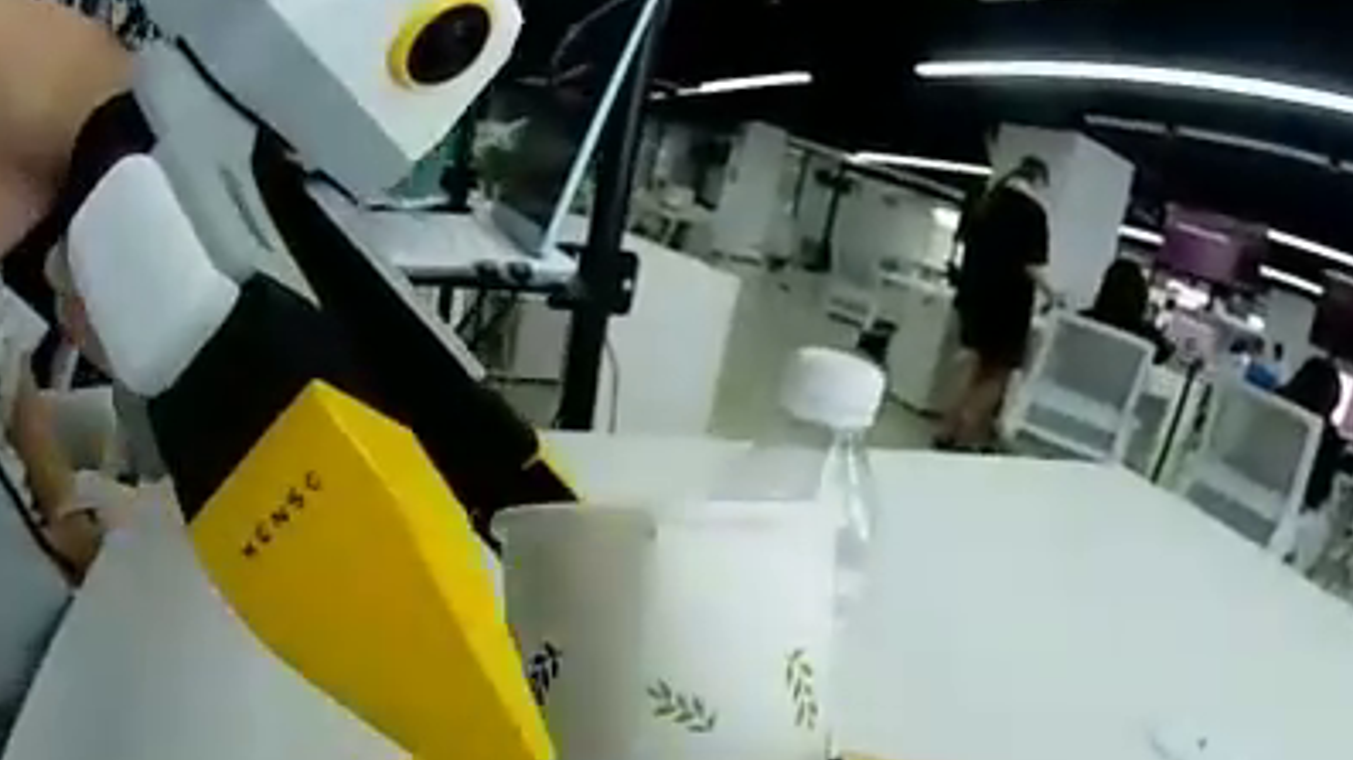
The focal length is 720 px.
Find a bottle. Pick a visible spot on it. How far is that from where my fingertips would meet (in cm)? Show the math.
Where the fingertips would meet: pixel (718, 746), depth: about 12.8 cm
Bottle: pixel (809, 458), depth: about 23.7 cm
Ahead = object depth - fingertip depth = 23.7 - 12.8 = 10.9 cm
Right of the fingertips: about 3.9 cm
Down from the fingertips: about -5.3 cm
Straight-line distance = sqrt(ahead^2 + right^2 + down^2) = sqrt(10.9^2 + 3.9^2 + (-5.3)^2) = 12.7 cm
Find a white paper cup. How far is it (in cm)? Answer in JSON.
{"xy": [673, 628], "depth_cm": 9.3}
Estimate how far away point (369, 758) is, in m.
0.25
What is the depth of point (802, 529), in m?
0.10
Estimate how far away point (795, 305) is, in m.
5.09
